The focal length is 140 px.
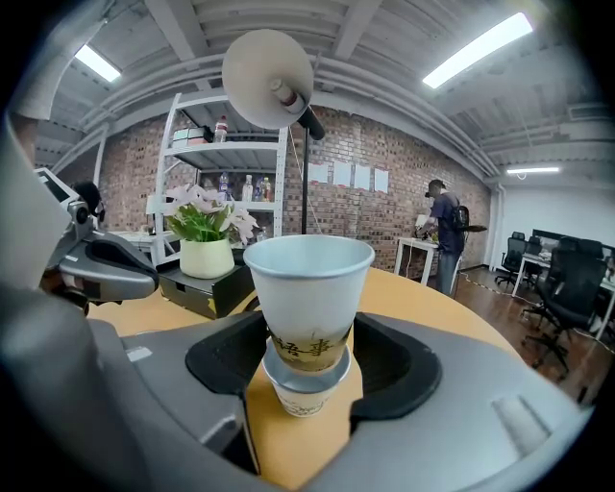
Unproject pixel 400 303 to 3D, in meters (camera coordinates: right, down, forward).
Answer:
(0.235, 0.156, 0.323)

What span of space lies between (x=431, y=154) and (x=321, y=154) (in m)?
1.965

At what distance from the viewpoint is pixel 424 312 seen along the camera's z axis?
0.274 m

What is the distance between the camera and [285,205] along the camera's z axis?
1.546m

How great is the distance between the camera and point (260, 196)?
1.043 metres

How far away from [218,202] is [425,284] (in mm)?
2064

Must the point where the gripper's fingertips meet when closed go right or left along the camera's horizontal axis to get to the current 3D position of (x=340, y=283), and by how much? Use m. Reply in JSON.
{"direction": "right", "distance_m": 0.019}

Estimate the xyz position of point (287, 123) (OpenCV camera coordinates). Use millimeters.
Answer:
(-35, -193, 193)

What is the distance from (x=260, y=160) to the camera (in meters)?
1.151

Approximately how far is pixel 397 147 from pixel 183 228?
2.424 meters

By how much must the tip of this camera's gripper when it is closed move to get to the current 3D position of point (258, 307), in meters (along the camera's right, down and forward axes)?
(-0.103, 0.085, 0.177)

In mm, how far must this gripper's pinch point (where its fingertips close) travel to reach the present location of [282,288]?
63

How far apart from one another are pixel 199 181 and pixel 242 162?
589mm

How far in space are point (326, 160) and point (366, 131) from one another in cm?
74.5

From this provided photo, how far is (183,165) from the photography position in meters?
1.233

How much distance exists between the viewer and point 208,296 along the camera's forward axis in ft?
0.709

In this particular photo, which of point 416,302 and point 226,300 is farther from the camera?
point 416,302

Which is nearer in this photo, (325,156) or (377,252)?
(325,156)

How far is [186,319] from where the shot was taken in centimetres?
21.0

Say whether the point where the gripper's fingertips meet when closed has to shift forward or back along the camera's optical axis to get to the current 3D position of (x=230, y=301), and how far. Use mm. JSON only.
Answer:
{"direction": "forward", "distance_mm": 150}

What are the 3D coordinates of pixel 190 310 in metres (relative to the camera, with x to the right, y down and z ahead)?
(-0.248, 0.142, 0.235)

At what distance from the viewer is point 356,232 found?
1736mm

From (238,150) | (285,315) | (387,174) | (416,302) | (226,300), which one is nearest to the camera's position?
(285,315)

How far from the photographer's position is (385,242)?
183.6 centimetres

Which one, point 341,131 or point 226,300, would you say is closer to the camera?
point 226,300

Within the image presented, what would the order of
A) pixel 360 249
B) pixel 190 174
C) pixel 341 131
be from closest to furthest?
1. pixel 360 249
2. pixel 190 174
3. pixel 341 131

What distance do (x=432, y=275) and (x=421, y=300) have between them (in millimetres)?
2729
